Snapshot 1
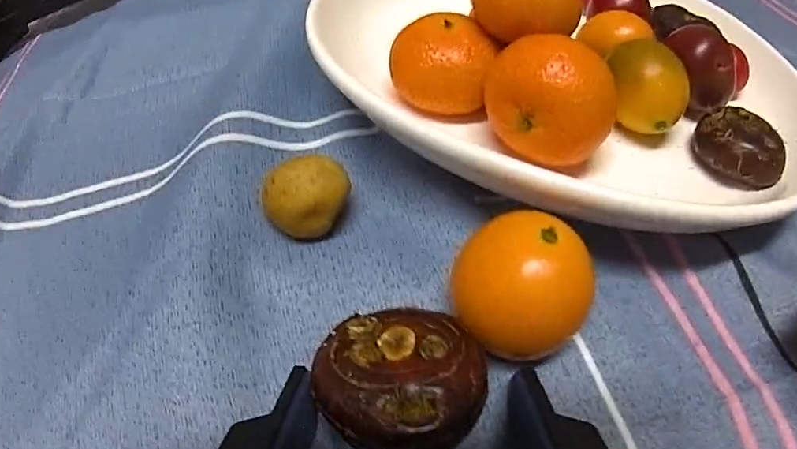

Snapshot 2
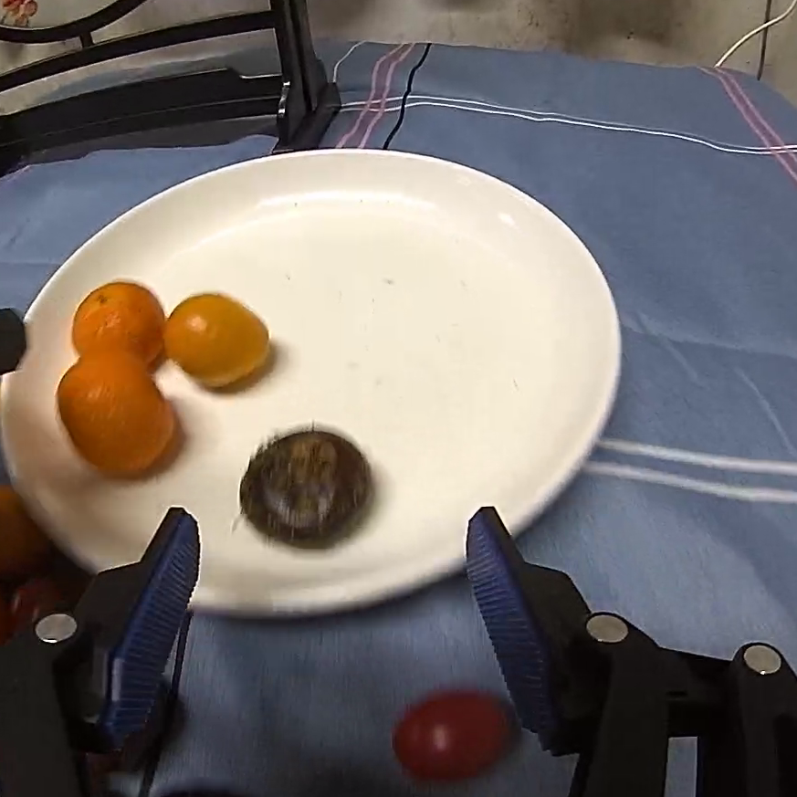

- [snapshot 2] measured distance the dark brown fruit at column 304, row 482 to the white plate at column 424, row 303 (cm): 11.5
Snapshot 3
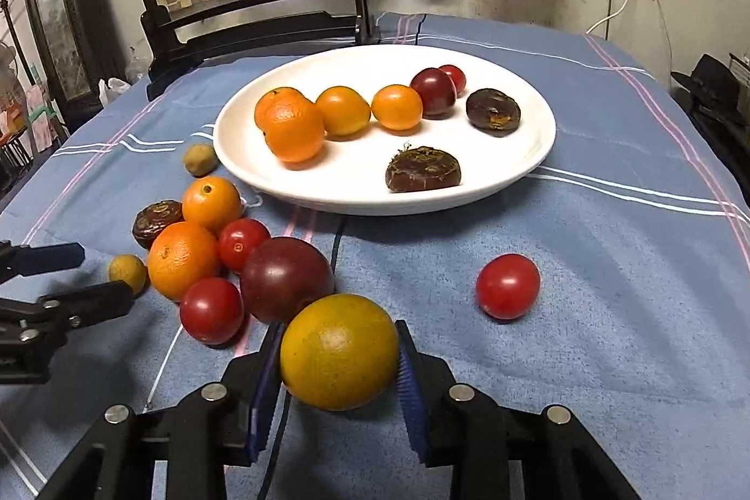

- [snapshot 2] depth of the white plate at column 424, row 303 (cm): 24.9
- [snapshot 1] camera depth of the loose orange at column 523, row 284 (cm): 10.9
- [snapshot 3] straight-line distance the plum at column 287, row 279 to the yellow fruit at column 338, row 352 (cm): 4.8
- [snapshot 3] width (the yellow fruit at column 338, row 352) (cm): 3.7
